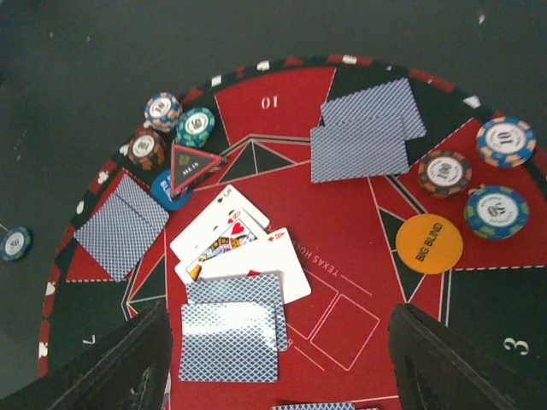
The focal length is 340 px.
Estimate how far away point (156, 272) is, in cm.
32.2
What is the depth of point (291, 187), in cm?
31.7
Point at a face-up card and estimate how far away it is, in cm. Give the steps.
Pixel: (238, 230)
Edge pixels: (183, 266), (253, 220)
Size in the image = sqrt((253 - 183)**2 + (266 - 220)**2) = 84 px
Real size ~ 7.9 cm
Distance from the camera = focal length * real size / size in the image = 340 * 7.9 / 84 = 32.0 cm
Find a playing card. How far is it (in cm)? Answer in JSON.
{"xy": [270, 254], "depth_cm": 29.2}
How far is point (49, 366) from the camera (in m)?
0.316
